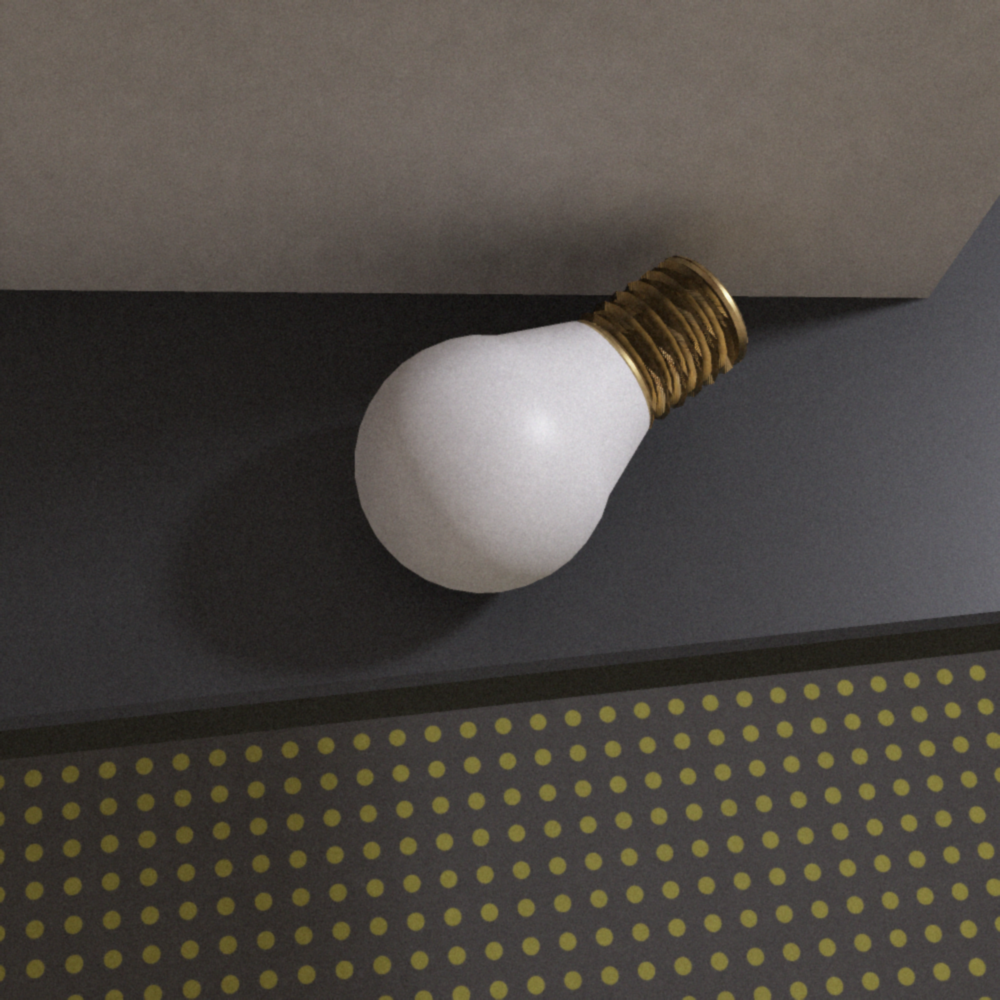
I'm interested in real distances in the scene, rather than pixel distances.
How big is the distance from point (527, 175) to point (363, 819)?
915 mm

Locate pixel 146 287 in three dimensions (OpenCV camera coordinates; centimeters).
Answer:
(-7.5, -4.5, 30.4)

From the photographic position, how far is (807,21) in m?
0.228

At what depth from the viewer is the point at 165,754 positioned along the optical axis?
113.0 centimetres

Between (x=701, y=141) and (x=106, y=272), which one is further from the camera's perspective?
(x=106, y=272)

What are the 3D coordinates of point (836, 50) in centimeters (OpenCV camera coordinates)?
(5.5, -7.4, 23.5)

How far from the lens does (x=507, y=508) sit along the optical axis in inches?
9.73

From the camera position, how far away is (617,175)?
0.880 feet

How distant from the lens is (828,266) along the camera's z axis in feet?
0.990

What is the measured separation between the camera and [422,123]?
9.90 inches

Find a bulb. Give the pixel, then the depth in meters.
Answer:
[534, 428], 0.248 meters

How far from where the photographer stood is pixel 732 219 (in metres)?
0.283

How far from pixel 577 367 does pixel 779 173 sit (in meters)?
0.054

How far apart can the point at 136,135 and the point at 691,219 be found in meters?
0.107

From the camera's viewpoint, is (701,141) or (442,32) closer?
(442,32)

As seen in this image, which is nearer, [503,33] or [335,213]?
[503,33]

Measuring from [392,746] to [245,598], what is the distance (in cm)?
87.9

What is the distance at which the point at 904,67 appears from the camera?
24.0 cm
